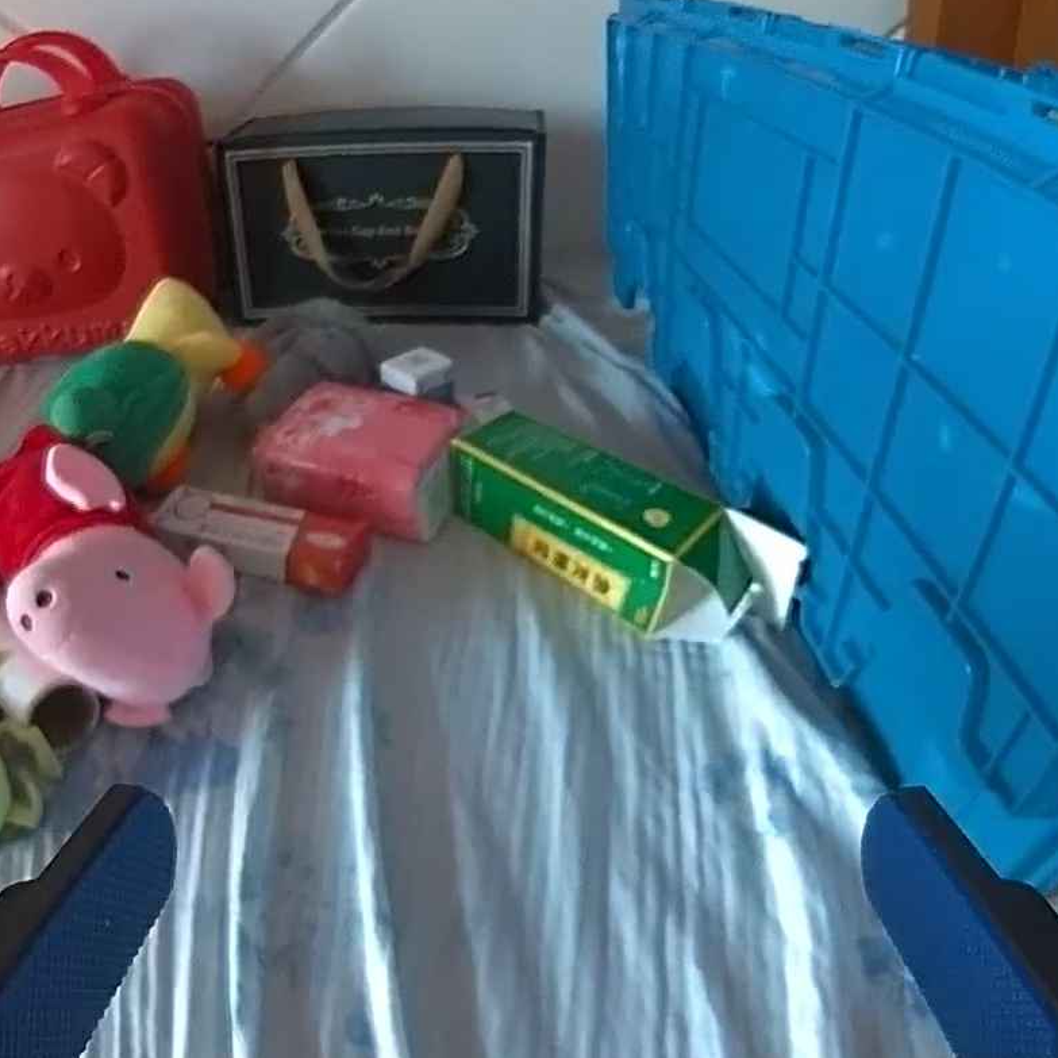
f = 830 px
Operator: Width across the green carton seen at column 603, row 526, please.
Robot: I'd say 7.6 cm.
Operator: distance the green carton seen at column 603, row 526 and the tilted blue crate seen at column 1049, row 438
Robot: Looks like 26.5 cm.
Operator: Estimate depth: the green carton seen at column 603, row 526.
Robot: The camera is 43.2 cm from the green carton seen at column 603, row 526.
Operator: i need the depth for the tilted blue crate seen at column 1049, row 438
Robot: 18.6 cm from the camera.
